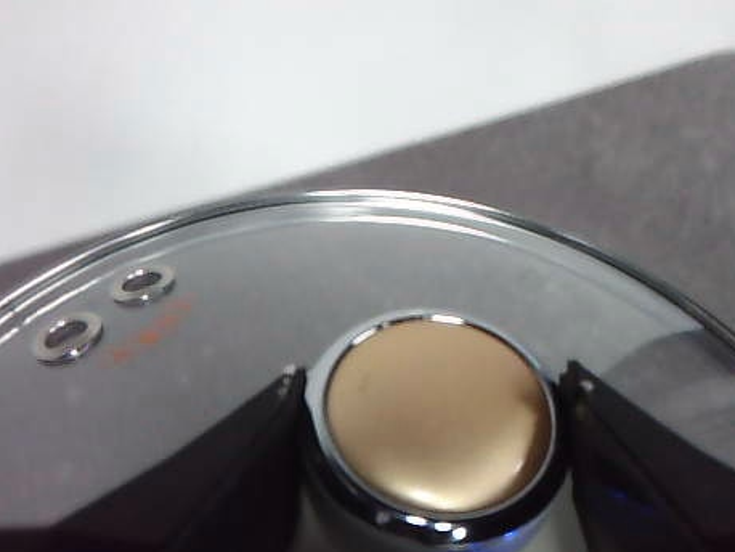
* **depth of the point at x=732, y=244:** 67.7 centimeters
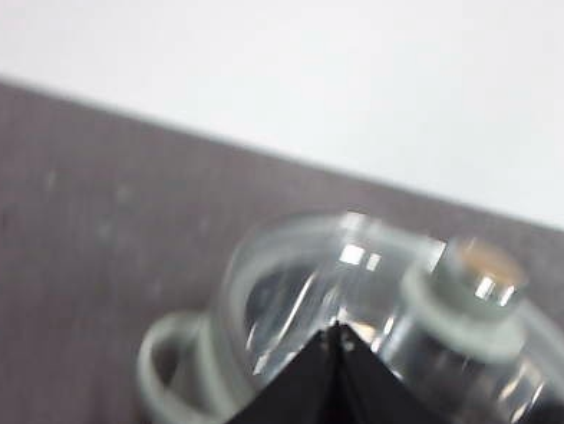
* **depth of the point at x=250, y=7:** 77.6 centimeters
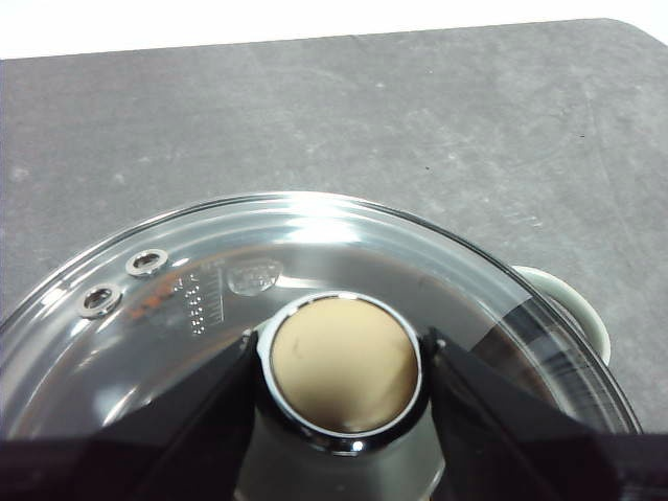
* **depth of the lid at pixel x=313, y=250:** 21.9 centimeters
